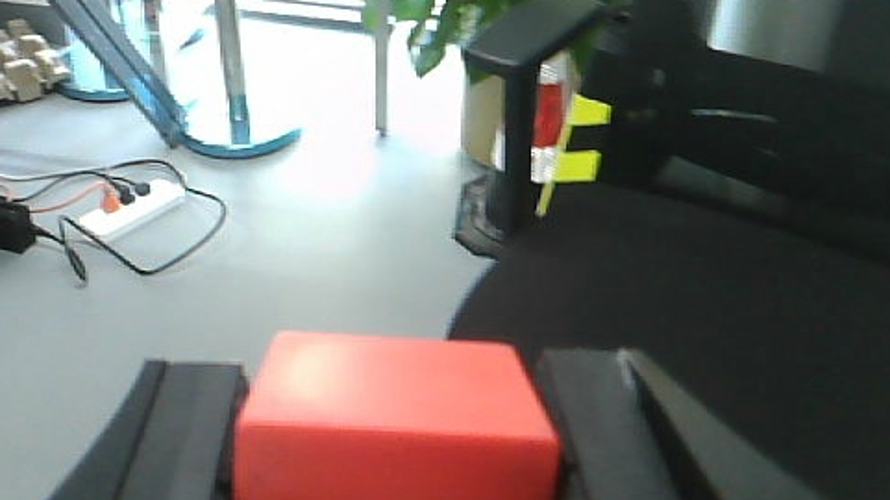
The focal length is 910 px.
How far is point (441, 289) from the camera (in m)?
1.66
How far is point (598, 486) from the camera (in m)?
0.08
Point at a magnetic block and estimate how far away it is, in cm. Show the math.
Location: (395, 497)
Endpoints: (234, 487), (557, 487)
Apparent size = 557 − 234 = 323 px
Real size ≈ 3.1 cm
Distance = focal length × real size ÷ apparent size = 910 × 3.1 ÷ 323 = 8.7 cm
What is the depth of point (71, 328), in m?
1.57
